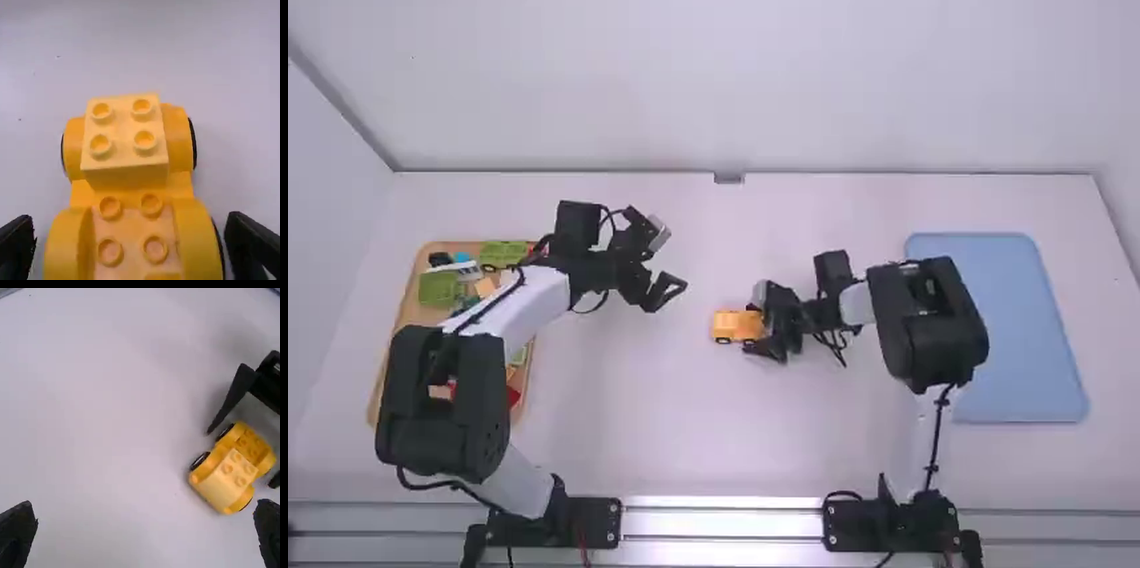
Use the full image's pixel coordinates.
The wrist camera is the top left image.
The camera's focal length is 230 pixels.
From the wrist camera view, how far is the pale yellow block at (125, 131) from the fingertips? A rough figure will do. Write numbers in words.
four centimetres
